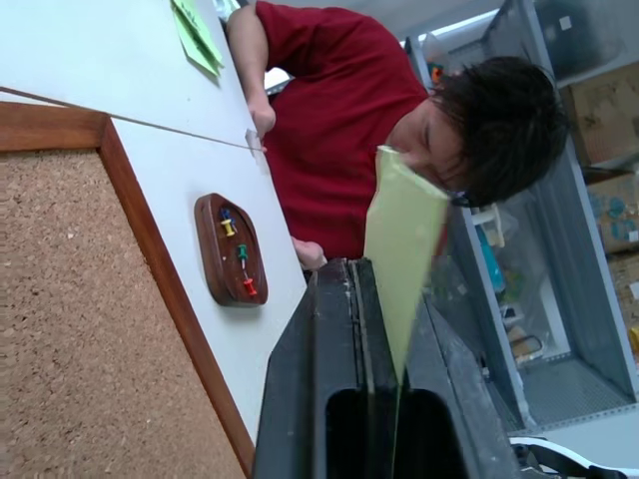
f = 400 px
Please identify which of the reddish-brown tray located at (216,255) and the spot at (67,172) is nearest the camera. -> the spot at (67,172)
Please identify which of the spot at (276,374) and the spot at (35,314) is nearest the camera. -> the spot at (276,374)
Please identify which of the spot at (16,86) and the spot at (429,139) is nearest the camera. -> the spot at (16,86)
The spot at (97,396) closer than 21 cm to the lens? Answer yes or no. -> yes
